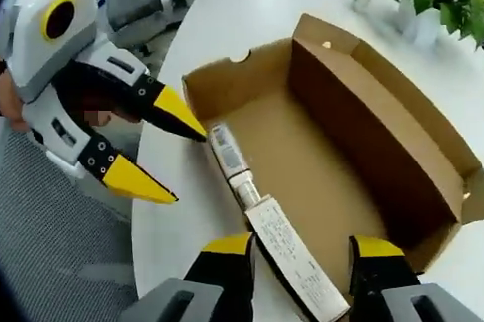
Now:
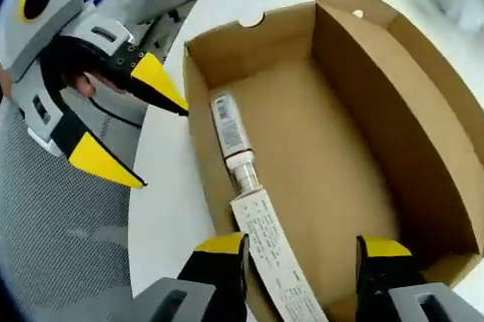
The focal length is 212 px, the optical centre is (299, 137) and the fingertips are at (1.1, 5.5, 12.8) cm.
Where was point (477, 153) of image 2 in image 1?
[442, 150]
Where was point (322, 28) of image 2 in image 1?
[298, 60]
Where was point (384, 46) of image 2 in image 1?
[352, 71]
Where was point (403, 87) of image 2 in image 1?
[372, 103]
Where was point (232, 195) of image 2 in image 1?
[239, 210]
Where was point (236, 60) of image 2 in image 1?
[227, 91]
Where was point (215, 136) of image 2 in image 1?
[215, 160]
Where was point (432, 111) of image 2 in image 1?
[399, 122]
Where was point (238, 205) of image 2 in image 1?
[252, 214]
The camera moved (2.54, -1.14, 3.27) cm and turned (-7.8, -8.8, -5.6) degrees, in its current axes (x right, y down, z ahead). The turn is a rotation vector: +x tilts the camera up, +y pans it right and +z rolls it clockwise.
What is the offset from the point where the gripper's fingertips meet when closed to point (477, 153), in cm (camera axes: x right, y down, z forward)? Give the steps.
Same point in image 1: (442, 150)
Lens distortion: too large to triangulate
Estimated depth ≈ 20.5 cm
Right of the camera ≈ 23.4 cm
Down from the camera ≈ 2.1 cm
Offset = (right, down, depth) - fingertips = (23.4, 2.1, 20.5) - (1.1, 5.5, 12.8) = (22.3, -3.4, 7.7) cm
Is that point where the fingertips would close? no
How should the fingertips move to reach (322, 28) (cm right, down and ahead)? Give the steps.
Same point in image 1: (298, 60)
Lens distortion: too large to triangulate
Estimated depth ≈ 21.7 cm
Right of the camera ≈ 2.6 cm
Down from the camera ≈ -12.4 cm
Offset = (right, down, depth) - fingertips = (2.6, -12.4, 21.7) - (1.1, 5.5, 12.8) = (1.5, -17.9, 8.9) cm
Is that point where the fingertips would close? no
